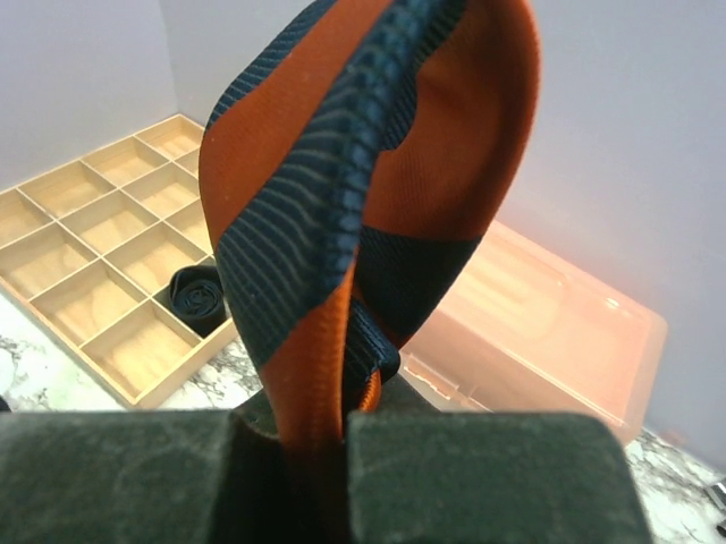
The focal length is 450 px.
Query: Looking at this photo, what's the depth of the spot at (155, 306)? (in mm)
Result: 624 mm.
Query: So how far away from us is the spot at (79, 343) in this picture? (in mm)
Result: 609 mm.
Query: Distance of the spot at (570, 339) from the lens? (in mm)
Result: 489 mm.
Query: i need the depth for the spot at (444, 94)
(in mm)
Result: 104 mm.
